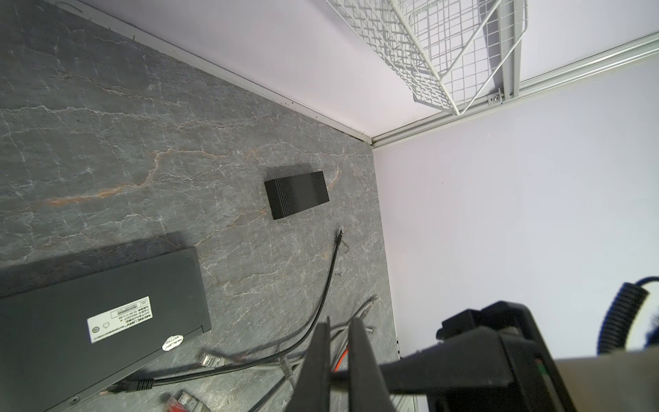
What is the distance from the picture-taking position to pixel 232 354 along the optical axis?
0.33 meters

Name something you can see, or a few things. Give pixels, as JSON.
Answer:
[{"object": "switch", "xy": [53, 303]}]

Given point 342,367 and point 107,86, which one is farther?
point 107,86

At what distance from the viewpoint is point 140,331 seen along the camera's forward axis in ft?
0.78

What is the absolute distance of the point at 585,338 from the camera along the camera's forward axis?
557 millimetres

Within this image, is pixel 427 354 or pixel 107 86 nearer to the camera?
pixel 427 354

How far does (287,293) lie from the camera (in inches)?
16.59

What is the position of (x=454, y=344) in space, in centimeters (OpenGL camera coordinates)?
(5.4, -5.9, -10.3)

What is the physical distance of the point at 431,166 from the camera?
0.75m

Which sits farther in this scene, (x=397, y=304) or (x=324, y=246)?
(x=397, y=304)

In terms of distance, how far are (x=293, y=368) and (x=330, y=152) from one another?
436 millimetres

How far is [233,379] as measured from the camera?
32.6 cm

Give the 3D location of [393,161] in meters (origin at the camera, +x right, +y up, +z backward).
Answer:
(0.208, 0.134, -0.814)

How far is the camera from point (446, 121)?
0.71 meters

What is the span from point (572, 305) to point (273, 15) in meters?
0.86

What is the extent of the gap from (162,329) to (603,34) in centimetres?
86.2

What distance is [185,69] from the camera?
335 mm

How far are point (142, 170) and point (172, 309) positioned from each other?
6.17 inches
